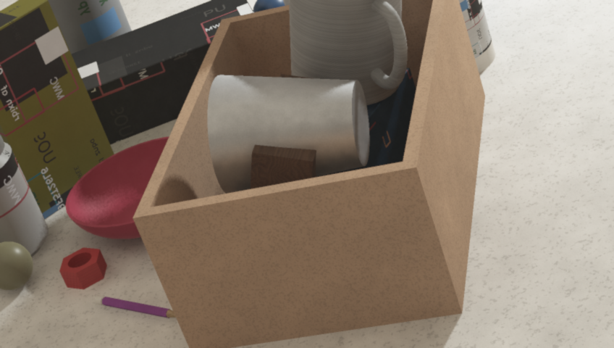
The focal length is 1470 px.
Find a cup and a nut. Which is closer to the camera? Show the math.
Cup: pixel (285, 123), depth ~ 102.5 cm
Nut: pixel (83, 268), depth ~ 116.9 cm
Depths: 102.5 < 116.9
Closer: cup
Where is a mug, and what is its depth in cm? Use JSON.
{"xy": [350, 43], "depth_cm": 108.9}
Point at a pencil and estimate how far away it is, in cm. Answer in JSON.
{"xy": [134, 307], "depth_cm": 111.9}
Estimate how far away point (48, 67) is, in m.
1.269
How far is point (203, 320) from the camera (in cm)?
103.6
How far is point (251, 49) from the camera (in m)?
1.245
